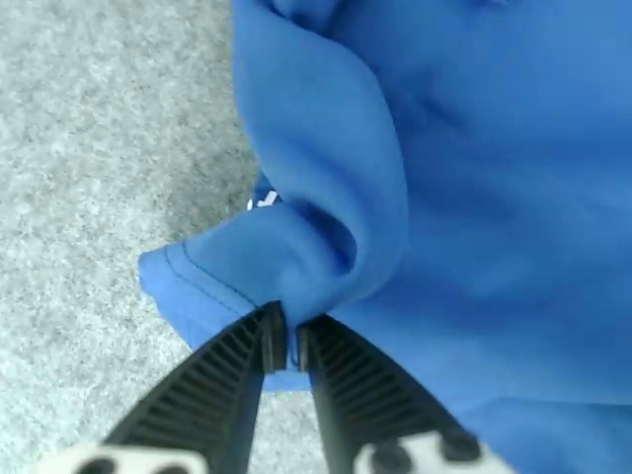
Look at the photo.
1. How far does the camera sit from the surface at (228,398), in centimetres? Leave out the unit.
9.3
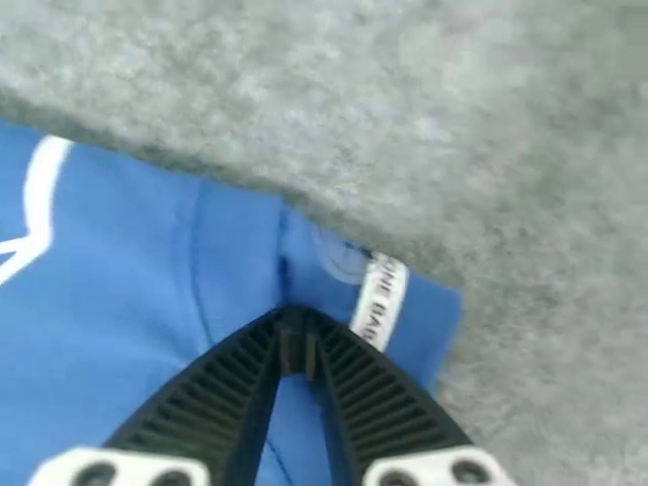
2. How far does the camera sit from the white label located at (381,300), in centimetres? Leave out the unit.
12.3
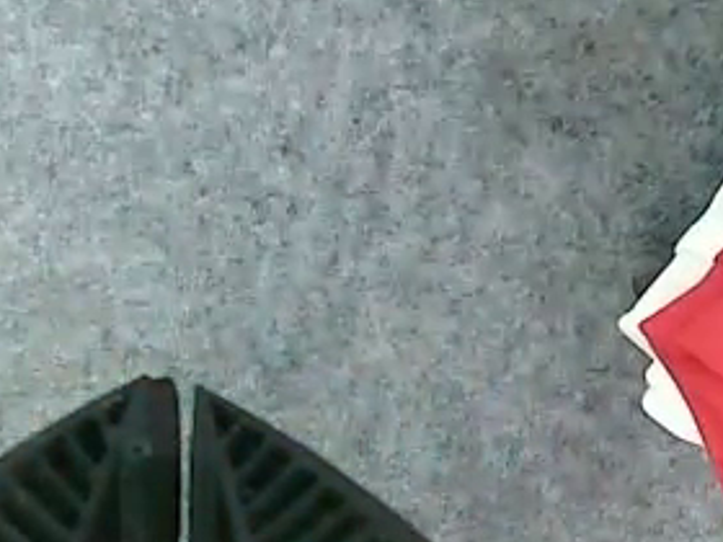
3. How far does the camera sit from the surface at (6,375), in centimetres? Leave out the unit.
23.8
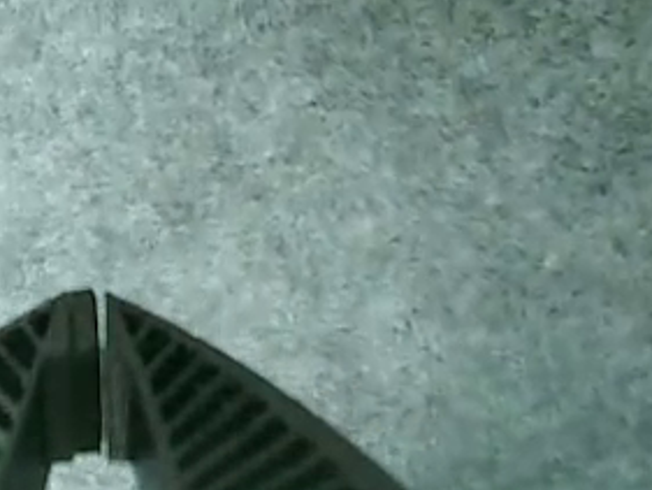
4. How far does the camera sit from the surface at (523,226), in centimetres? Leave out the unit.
24.5
